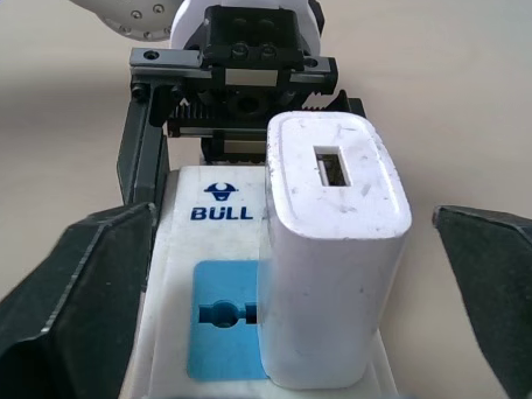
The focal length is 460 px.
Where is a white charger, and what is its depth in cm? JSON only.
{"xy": [333, 243], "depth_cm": 8.1}
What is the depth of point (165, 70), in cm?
16.0
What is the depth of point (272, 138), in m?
0.10
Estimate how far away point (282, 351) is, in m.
0.10
